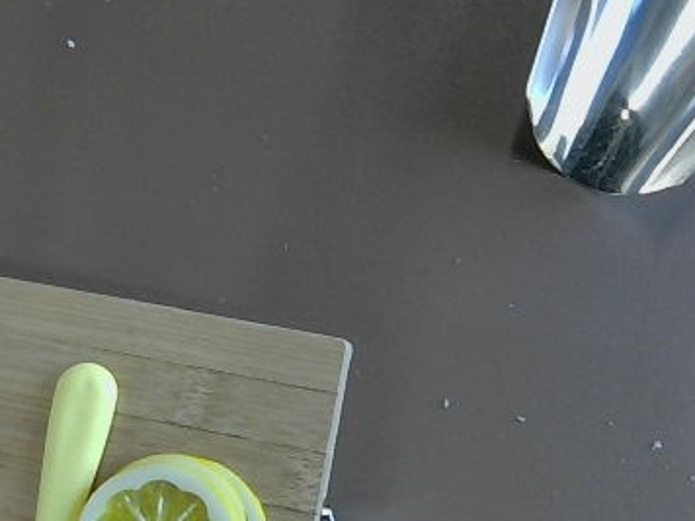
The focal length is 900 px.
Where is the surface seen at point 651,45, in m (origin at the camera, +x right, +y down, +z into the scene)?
(0.110, -0.078, 0.332)

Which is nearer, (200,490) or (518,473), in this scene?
(200,490)

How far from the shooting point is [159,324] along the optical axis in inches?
13.29

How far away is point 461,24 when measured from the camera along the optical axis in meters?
0.36

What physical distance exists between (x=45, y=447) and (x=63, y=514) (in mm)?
25

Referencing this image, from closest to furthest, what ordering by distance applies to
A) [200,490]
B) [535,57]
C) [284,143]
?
[200,490] → [535,57] → [284,143]

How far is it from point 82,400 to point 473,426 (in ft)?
0.48

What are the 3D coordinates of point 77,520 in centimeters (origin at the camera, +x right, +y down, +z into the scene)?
(-9.7, 9.4, 32.2)

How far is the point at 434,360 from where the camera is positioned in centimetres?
34.5

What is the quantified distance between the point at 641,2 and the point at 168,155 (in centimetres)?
18.7

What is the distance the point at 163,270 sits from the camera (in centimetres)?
35.6

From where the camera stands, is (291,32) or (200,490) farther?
(291,32)

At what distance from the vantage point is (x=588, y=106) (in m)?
0.34

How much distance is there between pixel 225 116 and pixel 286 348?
98 millimetres

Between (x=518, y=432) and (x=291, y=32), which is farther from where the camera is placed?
(x=291, y=32)

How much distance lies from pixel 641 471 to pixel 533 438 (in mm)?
42

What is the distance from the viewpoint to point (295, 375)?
332 millimetres

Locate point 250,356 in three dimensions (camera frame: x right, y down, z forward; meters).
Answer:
(-0.036, 0.036, 0.334)

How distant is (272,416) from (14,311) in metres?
0.10

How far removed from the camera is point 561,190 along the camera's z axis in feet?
1.15

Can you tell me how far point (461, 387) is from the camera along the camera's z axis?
1.124ft

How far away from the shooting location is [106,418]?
32.7 cm

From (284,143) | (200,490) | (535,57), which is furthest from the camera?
(284,143)
